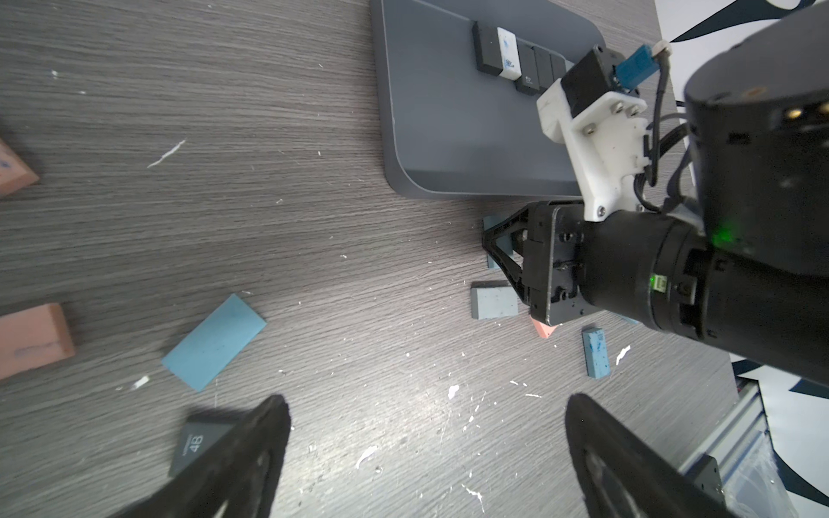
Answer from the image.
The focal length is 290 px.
### What depth would a depth sensor at the camera report for the white eraser seen at column 507, row 42, in inches? Reply in plain English.
Somewhere near 11.6 in.

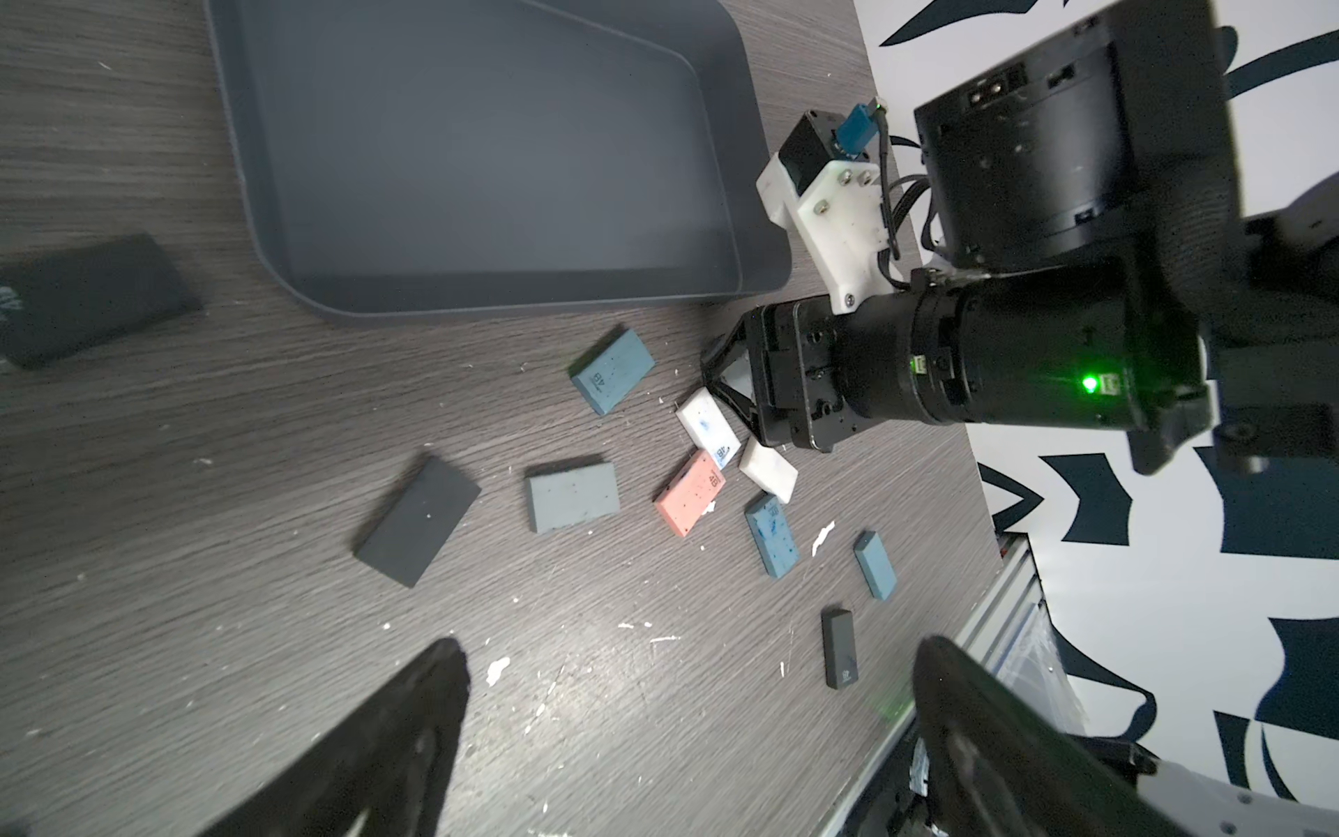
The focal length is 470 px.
### What depth would a depth sensor at the camera report for the black eraser seen at column 415, row 527, in inches? Reply in plain English.
Somewhere near 7.5 in.

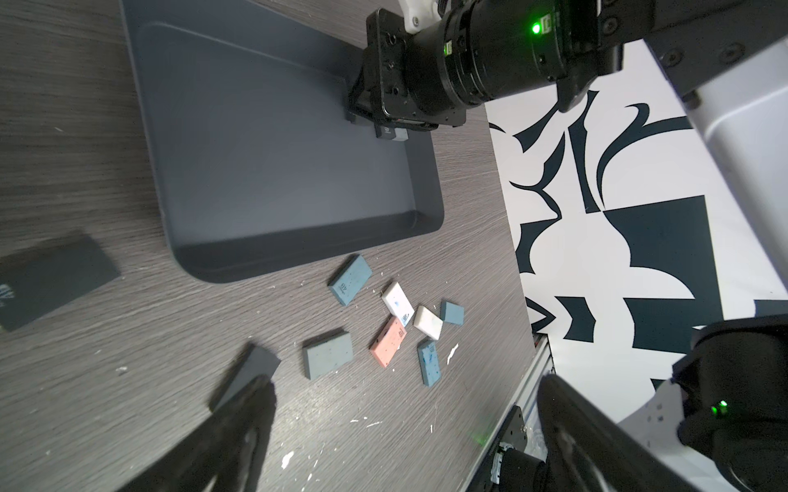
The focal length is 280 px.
### What depth would a depth sensor at the camera report for the white eraser seen at column 395, row 299, in inches? Reply in plain English.
Somewhere near 12.5 in.

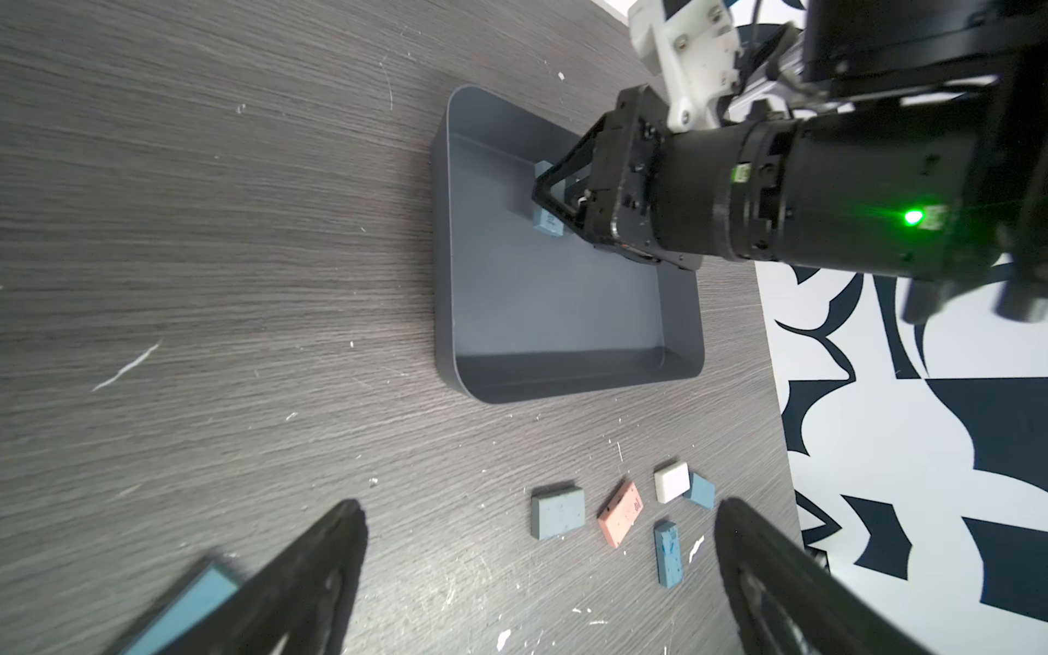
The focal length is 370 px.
### What depth would a depth sensor at the camera report for the light blue eraser seen at column 700, row 494, in inches? Reply in plain English.
Somewhere near 15.1 in.

